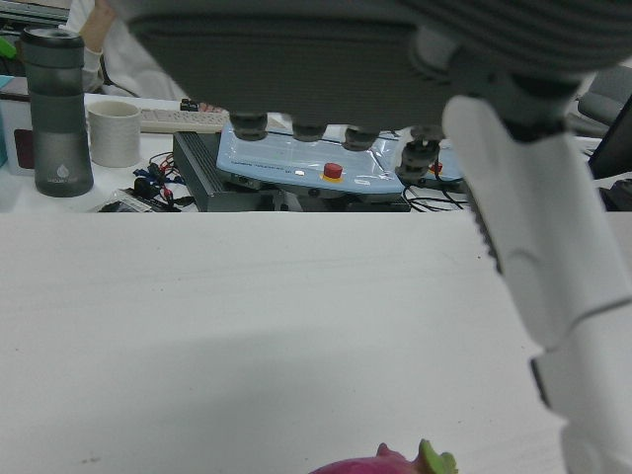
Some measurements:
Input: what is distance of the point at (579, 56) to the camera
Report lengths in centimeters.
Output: Roughly 6.2 cm
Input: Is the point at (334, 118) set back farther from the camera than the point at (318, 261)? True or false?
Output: False
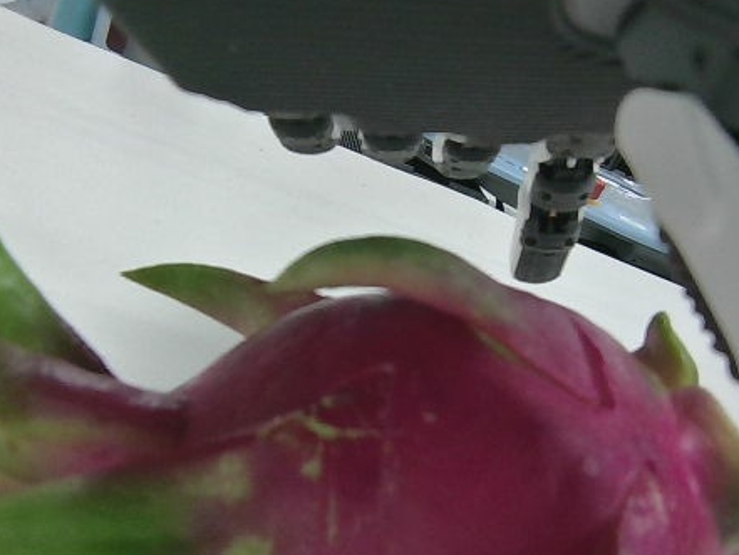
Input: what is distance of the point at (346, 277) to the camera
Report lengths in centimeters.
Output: Roughly 13.5 cm
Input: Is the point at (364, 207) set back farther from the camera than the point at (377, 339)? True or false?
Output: True
